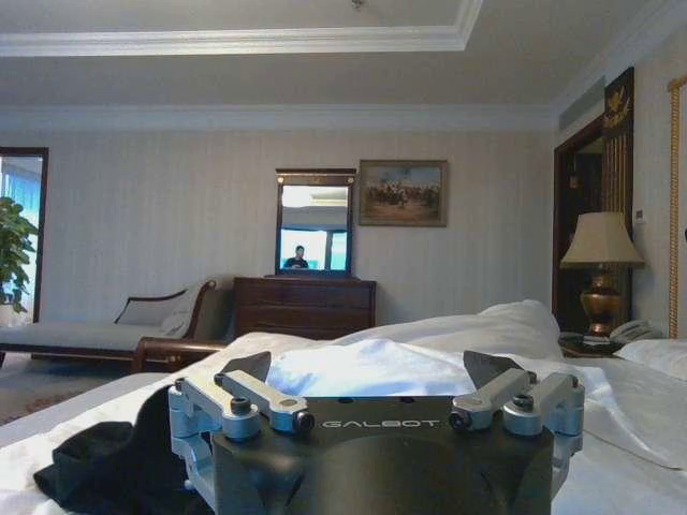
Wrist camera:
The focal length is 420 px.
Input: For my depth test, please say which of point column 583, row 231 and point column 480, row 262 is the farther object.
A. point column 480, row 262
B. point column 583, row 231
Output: A
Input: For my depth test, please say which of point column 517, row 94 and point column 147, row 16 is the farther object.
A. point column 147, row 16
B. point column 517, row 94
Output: B
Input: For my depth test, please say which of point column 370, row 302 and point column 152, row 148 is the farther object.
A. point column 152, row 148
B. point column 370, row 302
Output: A
